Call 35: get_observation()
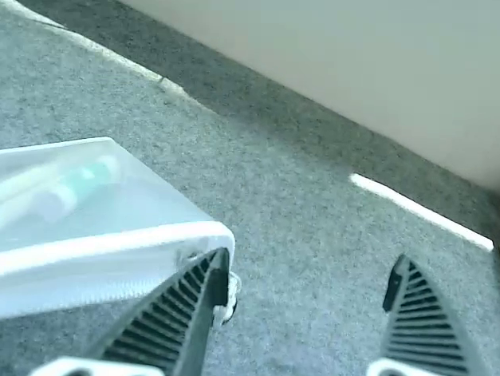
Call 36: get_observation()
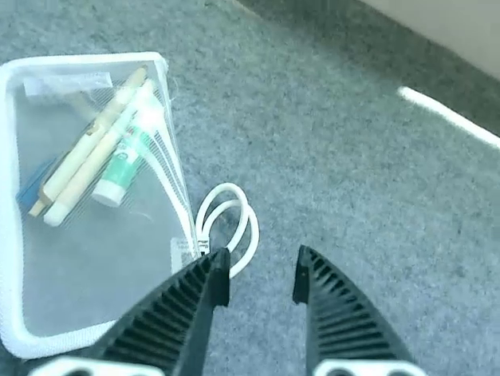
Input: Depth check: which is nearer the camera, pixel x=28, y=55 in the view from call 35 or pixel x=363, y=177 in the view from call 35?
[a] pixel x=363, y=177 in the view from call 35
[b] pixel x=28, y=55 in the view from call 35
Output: [b] pixel x=28, y=55 in the view from call 35
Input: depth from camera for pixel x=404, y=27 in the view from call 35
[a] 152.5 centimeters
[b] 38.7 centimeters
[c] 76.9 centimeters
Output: [b] 38.7 centimeters
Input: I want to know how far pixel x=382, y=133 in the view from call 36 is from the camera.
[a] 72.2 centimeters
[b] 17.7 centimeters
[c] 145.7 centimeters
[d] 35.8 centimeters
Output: [d] 35.8 centimeters
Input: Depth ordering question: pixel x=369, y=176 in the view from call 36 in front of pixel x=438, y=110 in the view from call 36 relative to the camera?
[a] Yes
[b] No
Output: [a] Yes
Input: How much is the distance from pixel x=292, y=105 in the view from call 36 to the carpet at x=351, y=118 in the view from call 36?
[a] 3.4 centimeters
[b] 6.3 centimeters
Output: [b] 6.3 centimeters
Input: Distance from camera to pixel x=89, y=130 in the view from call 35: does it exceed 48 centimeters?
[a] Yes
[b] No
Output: [b] No
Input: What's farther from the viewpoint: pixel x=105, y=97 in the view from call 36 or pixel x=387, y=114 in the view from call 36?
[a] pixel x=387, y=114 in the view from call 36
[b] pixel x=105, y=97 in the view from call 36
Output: [a] pixel x=387, y=114 in the view from call 36
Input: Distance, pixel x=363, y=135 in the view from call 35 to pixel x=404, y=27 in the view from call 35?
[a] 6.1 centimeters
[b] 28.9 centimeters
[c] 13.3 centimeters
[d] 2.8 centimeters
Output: [c] 13.3 centimeters
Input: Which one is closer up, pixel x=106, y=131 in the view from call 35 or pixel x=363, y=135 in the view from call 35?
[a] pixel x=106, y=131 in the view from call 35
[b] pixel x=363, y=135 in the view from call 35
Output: [a] pixel x=106, y=131 in the view from call 35
